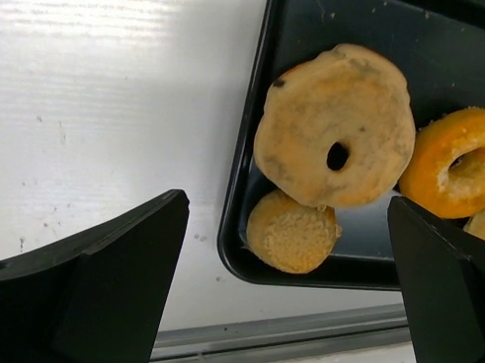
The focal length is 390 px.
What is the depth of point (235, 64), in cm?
26.0
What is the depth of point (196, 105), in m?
0.261
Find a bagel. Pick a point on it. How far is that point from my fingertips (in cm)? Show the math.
Where the fingertips would meet: at (285, 200), depth ~ 14.9 cm
Bagel: at (336, 155), depth ~ 26.5 cm
Forward = object depth - fingertip depth = 26.5 - 14.9 = 11.6 cm
Right of the fingertips ~ 3.0 cm
Down from the fingertips ~ -1.8 cm
Distance = sqrt(forward**2 + right**2 + down**2) = sqrt(11.6**2 + 3.0**2 + (-1.8)**2) = 12.1 cm
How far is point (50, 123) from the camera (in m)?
0.241
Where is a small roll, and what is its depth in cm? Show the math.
Pixel: (290, 231)
Edge pixels: (248, 219), (333, 249)
Apparent size = sqrt((333 - 248)**2 + (249 - 219)**2) = 90 px
True size ~ 6.6 cm
Distance = focal length * true size / apparent size = 390 * 6.6 / 90 = 28.6 cm
